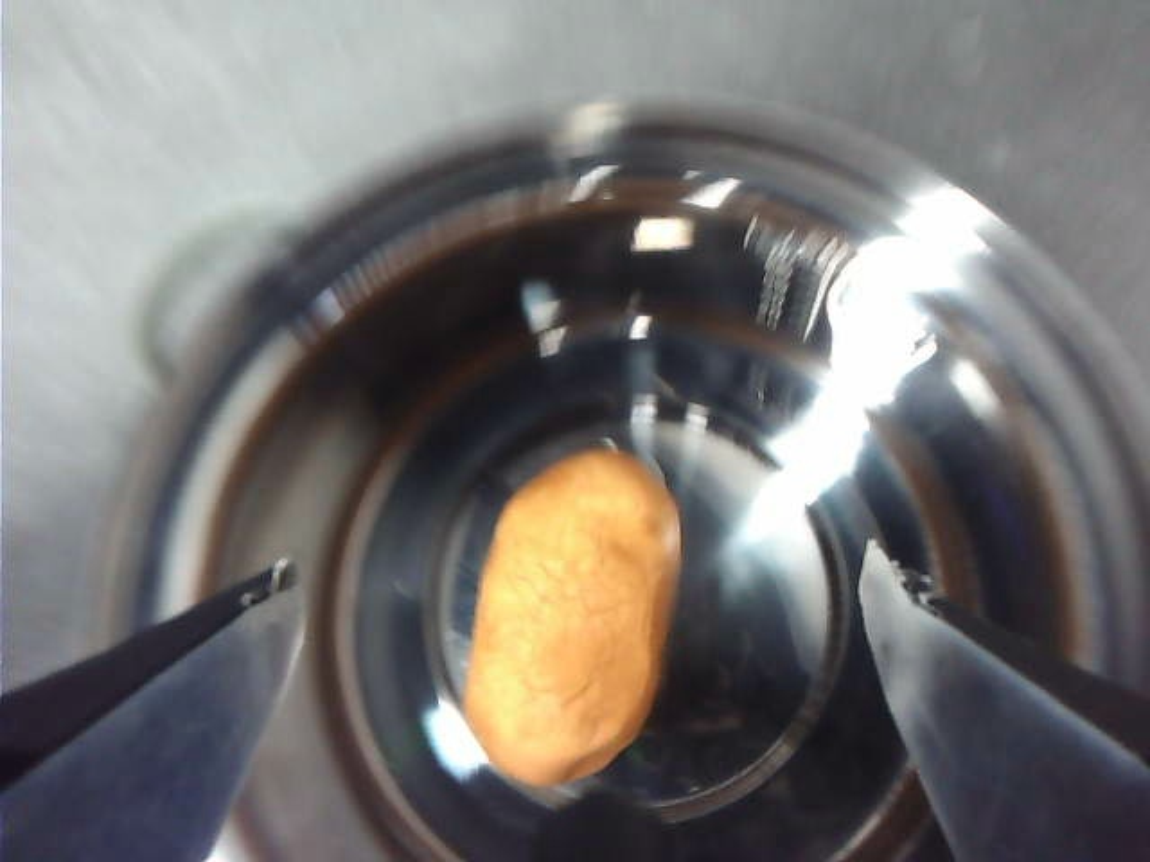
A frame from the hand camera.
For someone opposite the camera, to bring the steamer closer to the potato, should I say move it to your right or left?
right
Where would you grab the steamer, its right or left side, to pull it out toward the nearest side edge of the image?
right
